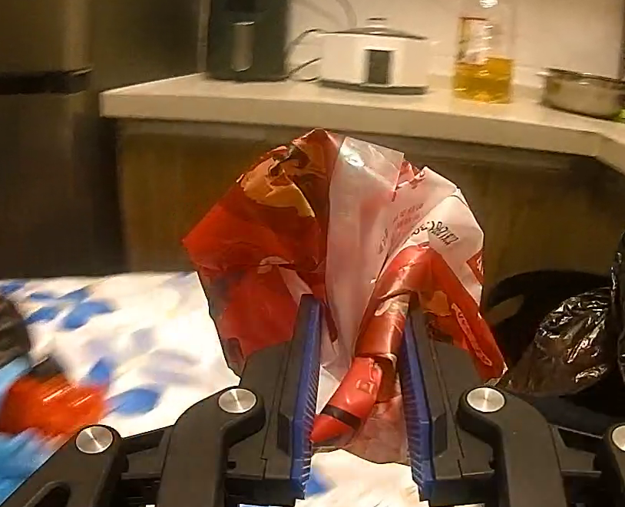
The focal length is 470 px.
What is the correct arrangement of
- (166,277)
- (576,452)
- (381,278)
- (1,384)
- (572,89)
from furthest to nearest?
(572,89), (166,277), (1,384), (381,278), (576,452)

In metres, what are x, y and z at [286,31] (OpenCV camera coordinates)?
(-0.077, -0.564, 1.122)

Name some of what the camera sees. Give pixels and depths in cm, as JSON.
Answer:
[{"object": "bin", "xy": [524, 301], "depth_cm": 41.7}]

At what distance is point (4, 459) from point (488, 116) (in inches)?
32.87

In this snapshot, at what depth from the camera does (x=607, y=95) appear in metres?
1.000

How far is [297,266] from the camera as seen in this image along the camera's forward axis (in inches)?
4.98

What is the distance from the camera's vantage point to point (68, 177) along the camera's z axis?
80.5cm

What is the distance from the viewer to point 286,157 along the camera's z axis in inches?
5.04

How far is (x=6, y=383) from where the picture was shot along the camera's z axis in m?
0.214

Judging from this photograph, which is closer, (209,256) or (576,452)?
(576,452)

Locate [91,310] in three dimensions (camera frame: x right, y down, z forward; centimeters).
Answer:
(-22.5, 6.2, 44.6)

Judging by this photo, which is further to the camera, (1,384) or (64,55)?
(64,55)

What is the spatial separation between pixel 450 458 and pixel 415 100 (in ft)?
3.096

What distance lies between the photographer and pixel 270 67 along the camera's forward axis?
3.649ft

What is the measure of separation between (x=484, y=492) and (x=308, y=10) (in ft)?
4.498

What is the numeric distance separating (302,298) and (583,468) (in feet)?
0.259

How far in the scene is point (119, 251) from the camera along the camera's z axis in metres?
0.998

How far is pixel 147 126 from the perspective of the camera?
88.2 cm
